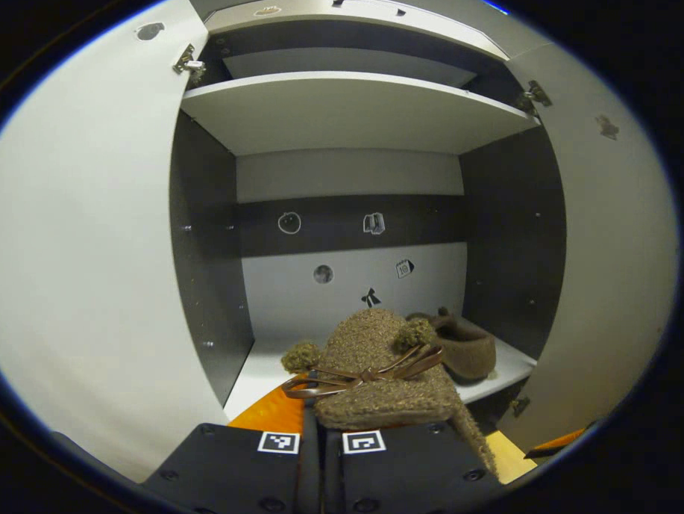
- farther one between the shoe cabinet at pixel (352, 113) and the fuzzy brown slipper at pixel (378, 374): the shoe cabinet
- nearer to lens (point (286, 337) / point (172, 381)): point (172, 381)
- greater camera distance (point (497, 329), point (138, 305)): point (497, 329)
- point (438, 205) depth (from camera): 47.4 cm
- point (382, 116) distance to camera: 30.6 cm
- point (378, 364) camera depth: 11.8 cm
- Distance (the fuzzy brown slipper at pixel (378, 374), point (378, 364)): 1.2 cm
